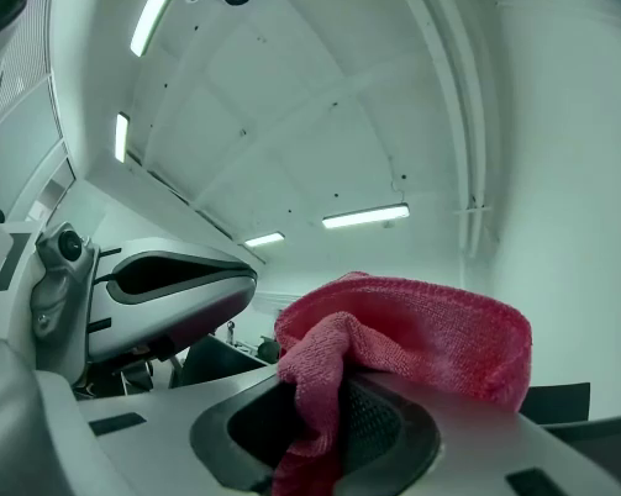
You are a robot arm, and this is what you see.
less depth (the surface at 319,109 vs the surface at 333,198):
The surface at 319,109
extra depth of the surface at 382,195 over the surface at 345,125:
2.0 feet
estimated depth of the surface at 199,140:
7.9 feet
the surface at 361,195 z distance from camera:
8.4 feet
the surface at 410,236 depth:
8.8 feet
